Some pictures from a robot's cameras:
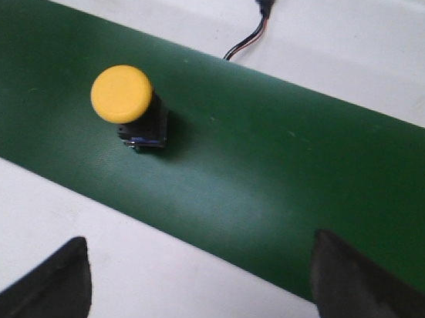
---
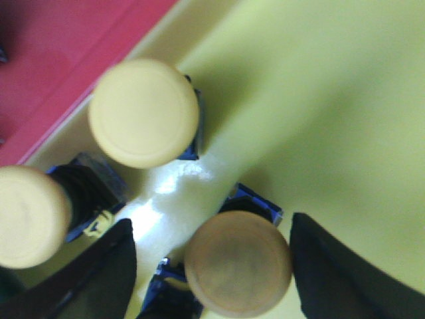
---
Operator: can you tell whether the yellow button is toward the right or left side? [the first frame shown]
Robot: left
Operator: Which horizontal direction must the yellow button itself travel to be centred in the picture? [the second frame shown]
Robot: right
